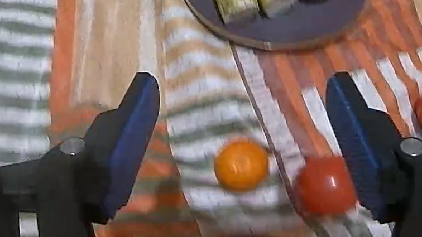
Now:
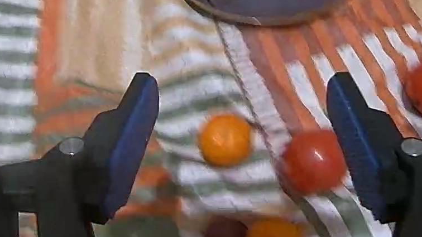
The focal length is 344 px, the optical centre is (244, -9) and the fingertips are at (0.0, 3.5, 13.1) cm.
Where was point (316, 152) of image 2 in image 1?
[330, 178]
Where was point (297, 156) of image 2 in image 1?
[311, 181]
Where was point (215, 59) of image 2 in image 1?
[231, 85]
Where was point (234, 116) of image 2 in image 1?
[251, 142]
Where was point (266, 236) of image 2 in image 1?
out of view
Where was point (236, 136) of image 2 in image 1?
[252, 161]
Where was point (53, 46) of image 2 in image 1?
[67, 66]
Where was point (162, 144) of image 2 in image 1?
[179, 168]
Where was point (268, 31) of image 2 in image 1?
[284, 55]
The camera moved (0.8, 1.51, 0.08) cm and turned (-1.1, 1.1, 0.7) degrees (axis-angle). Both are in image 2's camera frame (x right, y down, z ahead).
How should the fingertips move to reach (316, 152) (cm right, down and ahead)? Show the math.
In image 1: (330, 178)
Lens distortion: too large to triangulate
Estimated depth ≈ 18.9 cm
Right of the camera ≈ 4.4 cm
Down from the camera ≈ 9.8 cm
Offset = (right, down, depth) - fingertips = (4.4, 9.8, 18.9) - (0.0, 3.5, 13.1) = (4.4, 6.3, 5.8) cm
Between the fingers? no
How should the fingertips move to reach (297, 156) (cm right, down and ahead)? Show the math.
In image 1: (311, 181)
Lens distortion: too large to triangulate
Estimated depth ≈ 19.0 cm
Right of the camera ≈ 3.2 cm
Down from the camera ≈ 10.0 cm
Offset = (right, down, depth) - fingertips = (3.2, 10.0, 19.0) - (0.0, 3.5, 13.1) = (3.2, 6.5, 5.9) cm
Between the fingers? no
